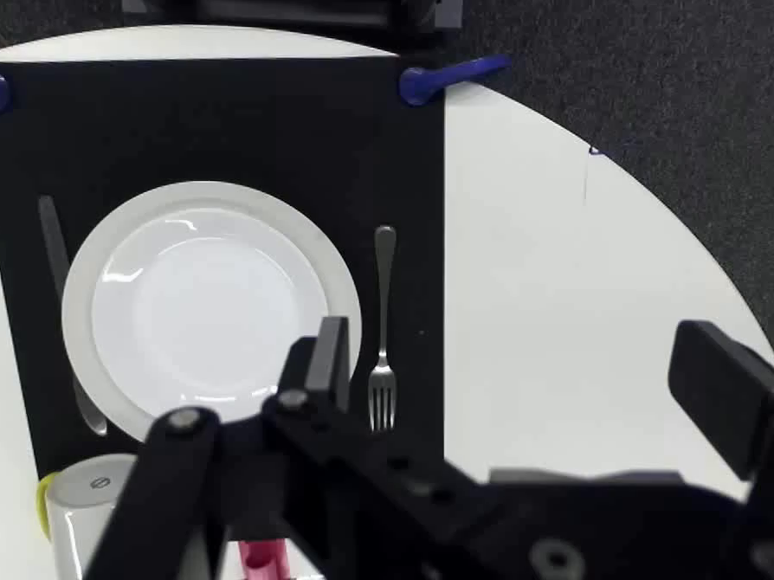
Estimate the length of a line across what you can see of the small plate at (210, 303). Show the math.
True span ≈ 23.8 cm
Edge pixels: (73, 370), (325, 235)
Span in pixels = √((325 - 73)² + (370 - 235)²) = 286 px
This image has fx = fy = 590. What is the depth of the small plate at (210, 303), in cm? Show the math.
Depth = focal length · true span / span in pixels = 590 · 23.8 / 286 = 49.1 cm
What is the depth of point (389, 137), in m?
0.490
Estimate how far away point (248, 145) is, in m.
0.484
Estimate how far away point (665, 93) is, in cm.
127.8
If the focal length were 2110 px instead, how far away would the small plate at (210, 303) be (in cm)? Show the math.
Depth = focal length · true span / span in pixels = 2110 · 23.8 / 286 = 175.6 cm
